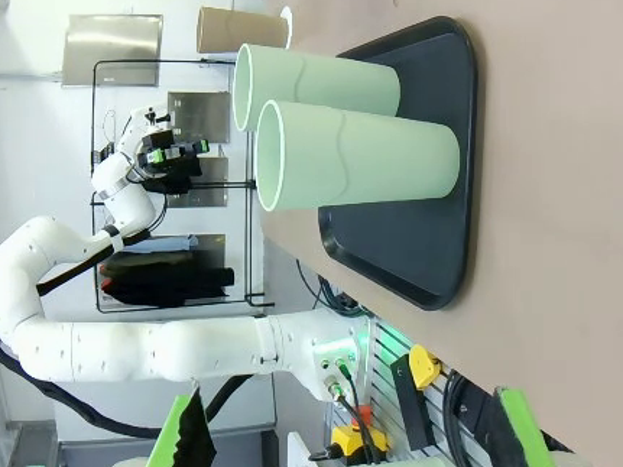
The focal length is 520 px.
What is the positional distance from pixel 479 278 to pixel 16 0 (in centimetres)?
452.4

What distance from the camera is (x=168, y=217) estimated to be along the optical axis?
4.030 meters

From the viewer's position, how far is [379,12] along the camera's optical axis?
565 millimetres

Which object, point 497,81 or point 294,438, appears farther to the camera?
point 294,438

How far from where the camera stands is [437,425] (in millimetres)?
738

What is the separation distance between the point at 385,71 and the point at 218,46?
45.6 cm

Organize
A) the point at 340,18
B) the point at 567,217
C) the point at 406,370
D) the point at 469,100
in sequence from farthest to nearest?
the point at 406,370, the point at 340,18, the point at 469,100, the point at 567,217

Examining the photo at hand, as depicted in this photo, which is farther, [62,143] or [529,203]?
[62,143]

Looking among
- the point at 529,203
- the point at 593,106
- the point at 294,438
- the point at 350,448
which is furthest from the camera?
the point at 294,438

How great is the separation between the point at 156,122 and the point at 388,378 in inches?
27.65

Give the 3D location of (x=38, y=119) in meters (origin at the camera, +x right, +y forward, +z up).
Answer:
(-2.174, 3.723, 0.918)

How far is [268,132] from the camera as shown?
1.412 ft

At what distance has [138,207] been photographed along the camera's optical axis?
1161 millimetres

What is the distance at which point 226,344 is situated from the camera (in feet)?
2.931

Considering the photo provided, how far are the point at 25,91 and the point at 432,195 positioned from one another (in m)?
4.165

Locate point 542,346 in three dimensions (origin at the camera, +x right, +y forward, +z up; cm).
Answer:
(16.3, 33.9, -7.9)

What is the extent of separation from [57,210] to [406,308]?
393.5 cm

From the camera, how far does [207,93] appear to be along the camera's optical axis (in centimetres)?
407.3

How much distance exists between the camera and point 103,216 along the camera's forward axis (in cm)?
393.4

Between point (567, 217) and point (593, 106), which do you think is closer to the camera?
point (593, 106)

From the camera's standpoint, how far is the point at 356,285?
0.637m

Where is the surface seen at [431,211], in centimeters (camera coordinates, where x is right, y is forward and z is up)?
(11.0, 47.3, 2.0)

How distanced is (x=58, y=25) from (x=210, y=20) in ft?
12.043
